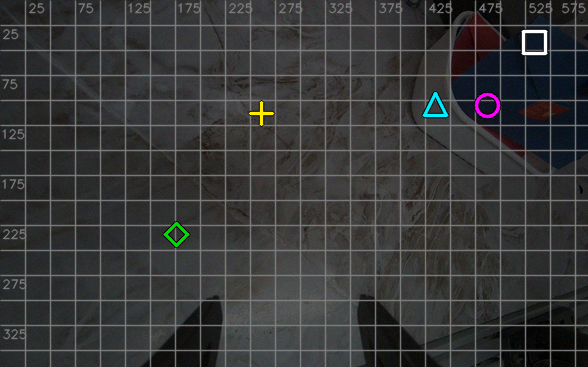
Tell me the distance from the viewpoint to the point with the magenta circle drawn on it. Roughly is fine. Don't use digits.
twenty-nine centimetres
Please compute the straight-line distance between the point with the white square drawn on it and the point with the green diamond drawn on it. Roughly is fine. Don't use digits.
forty-two centimetres
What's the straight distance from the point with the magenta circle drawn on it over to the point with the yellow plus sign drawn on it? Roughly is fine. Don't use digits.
thirty-one centimetres
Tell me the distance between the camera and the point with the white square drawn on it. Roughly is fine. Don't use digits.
twenty-two centimetres
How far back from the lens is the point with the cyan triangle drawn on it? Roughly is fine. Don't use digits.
twenty-seven centimetres
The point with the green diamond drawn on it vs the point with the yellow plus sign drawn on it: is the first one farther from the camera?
no
